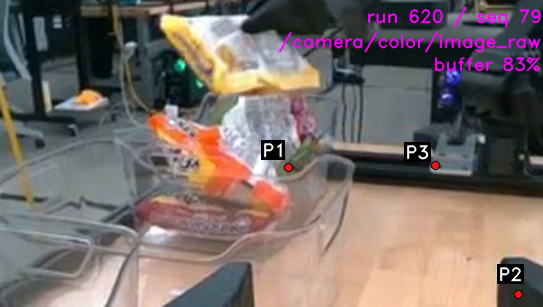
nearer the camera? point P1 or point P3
point P1

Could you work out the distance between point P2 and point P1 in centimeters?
53.4 cm

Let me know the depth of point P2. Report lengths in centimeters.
9.4 cm

